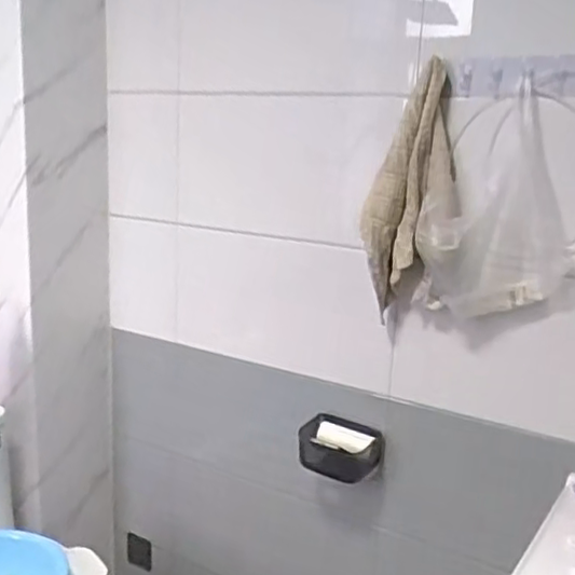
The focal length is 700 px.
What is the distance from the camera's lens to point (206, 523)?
1.698 metres

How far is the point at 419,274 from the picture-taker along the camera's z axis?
121.3 centimetres

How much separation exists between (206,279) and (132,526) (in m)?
0.674

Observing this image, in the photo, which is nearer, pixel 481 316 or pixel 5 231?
pixel 481 316

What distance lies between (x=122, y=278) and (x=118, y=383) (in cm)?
25.0

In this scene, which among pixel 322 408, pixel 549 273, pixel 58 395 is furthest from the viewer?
pixel 58 395

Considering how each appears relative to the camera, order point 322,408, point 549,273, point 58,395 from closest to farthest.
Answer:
point 549,273
point 322,408
point 58,395

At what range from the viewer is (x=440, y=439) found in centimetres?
129.1

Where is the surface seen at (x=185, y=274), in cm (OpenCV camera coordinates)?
(-23.7, -2.9, 163.9)

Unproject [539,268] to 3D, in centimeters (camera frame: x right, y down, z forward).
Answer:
(42.0, -3.2, 113.7)

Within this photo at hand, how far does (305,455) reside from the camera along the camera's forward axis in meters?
1.340

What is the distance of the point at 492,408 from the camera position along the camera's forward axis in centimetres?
123.3

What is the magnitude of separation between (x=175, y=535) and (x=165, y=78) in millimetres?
1085

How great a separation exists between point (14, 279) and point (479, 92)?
1058 mm

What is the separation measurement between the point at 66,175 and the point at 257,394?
63.7 centimetres

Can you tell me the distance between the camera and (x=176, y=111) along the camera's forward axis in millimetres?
1442

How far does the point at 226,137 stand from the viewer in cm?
148.8

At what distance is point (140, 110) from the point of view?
1.480 meters

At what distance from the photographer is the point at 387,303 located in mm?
1278

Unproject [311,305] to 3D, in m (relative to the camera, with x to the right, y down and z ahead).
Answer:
(0.055, 0.043, 1.599)

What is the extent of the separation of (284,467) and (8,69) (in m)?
1.000

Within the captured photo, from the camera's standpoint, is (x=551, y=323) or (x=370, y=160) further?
(x=370, y=160)

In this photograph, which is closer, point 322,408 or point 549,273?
point 549,273
